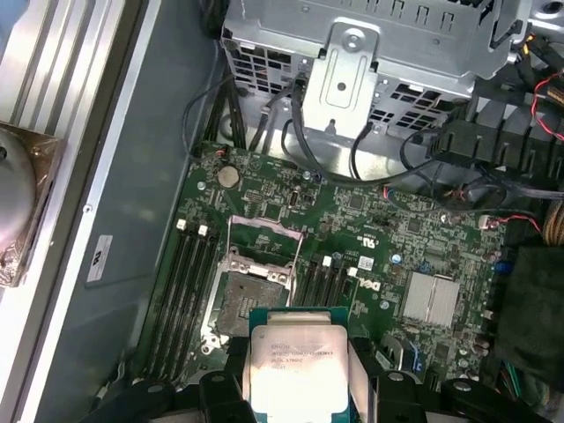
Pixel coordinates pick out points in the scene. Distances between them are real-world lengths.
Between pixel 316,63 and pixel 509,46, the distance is 4.7 inches.
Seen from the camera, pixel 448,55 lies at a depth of 10.0 inches.
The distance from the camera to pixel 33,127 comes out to 14.5 inches.
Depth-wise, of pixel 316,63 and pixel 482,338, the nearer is pixel 316,63.
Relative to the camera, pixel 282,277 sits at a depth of 12.6 inches.
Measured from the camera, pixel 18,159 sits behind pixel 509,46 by 5.4 inches.
